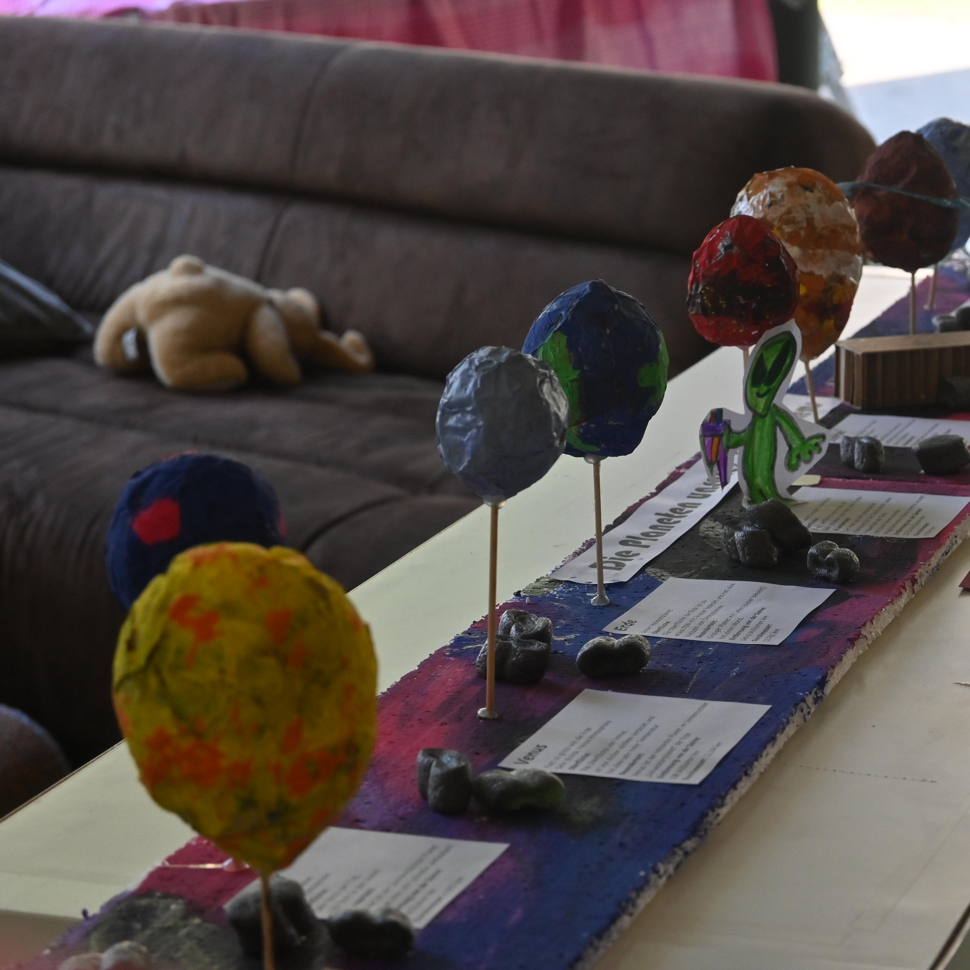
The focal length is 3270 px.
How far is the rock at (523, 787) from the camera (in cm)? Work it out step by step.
Edges: (472, 791), (564, 788)
Physical span ~ 3.7 cm
Span in pixels = sqrt((564 - 472)**2 + (791 - 788)**2) = 92 px
Distance = focal length * physical span / span in pixels = 3270 * 3.7 / 92 = 131.5 cm
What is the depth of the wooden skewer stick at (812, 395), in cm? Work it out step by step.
Edges: (806, 360), (817, 423)
Physical span ~ 3.9 cm
Span in pixels = sqrt((817 - 806)**2 + (423 - 360)**2) = 64 px
Distance = focal length * physical span / span in pixels = 3270 * 3.9 / 64 = 199.3 cm
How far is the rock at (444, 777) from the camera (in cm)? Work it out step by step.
Edges: (444, 749), (444, 814)
Physical span ~ 2.6 cm
Span in pixels = 814 - 749 = 65 px
Distance = focal length * physical span / span in pixels = 3270 * 2.6 / 65 = 130.8 cm
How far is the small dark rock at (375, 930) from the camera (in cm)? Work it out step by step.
Edges: (328, 932), (414, 932)
Physical span ~ 3.0 cm
Span in pixels = 414 - 328 = 86 px
Distance = focal length * physical span / span in pixels = 3270 * 3.0 / 86 = 114.1 cm
